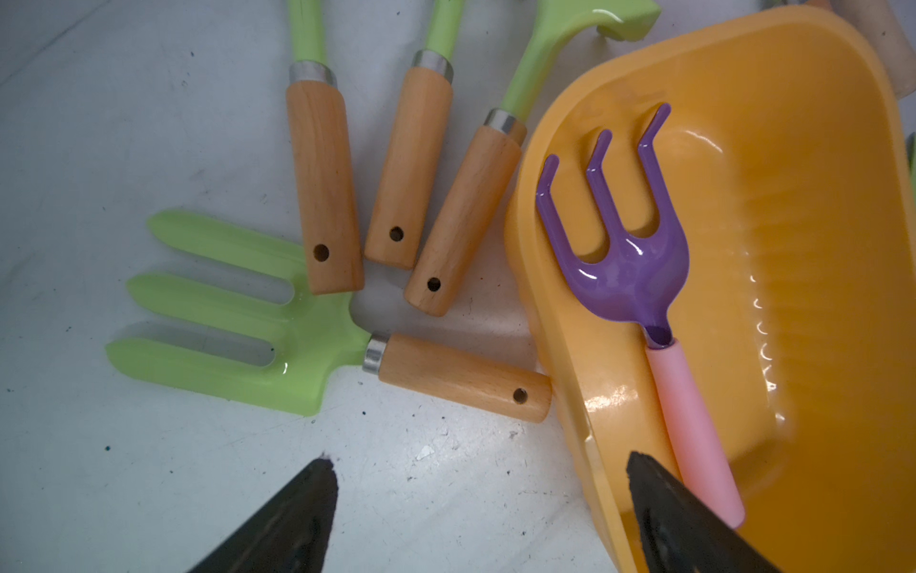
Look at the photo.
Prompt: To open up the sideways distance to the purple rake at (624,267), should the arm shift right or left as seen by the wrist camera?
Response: Left.

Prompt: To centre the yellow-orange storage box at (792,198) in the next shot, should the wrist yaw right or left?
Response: Right.

